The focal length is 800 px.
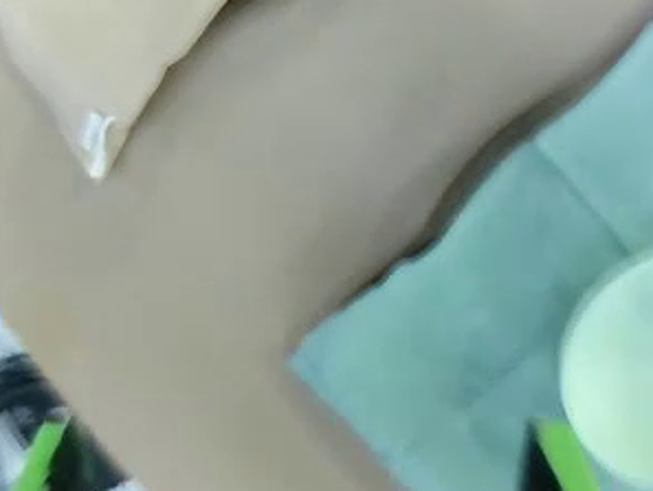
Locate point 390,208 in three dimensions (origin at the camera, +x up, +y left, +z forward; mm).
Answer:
(19, -33, 409)

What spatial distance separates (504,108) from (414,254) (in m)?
0.087

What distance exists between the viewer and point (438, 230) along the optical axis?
400 millimetres

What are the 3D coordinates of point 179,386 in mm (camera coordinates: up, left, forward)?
(-81, 84, 450)

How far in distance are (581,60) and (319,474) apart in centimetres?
26.4

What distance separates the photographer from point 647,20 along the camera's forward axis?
0.367 meters

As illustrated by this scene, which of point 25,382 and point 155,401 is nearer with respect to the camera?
point 155,401

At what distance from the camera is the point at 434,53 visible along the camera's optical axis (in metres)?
0.392

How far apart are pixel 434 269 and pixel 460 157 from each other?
60 mm

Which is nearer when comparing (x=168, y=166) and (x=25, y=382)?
(x=168, y=166)

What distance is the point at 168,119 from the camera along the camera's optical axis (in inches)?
16.82

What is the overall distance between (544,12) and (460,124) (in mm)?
71

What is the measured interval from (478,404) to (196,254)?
0.562 feet

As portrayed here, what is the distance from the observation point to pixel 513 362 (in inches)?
15.56

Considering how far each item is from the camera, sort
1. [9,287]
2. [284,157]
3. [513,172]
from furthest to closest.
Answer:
[9,287]
[284,157]
[513,172]

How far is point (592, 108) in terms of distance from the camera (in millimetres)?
358

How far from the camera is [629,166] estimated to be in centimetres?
36.5

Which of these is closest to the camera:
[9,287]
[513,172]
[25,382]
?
[513,172]

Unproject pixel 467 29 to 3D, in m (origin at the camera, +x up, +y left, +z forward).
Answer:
(0.108, -0.071, 0.387)

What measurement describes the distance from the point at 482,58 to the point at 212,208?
0.164 meters

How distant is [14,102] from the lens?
1.466 ft

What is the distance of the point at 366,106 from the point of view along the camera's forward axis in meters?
0.404

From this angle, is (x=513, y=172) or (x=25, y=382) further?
(x=25, y=382)
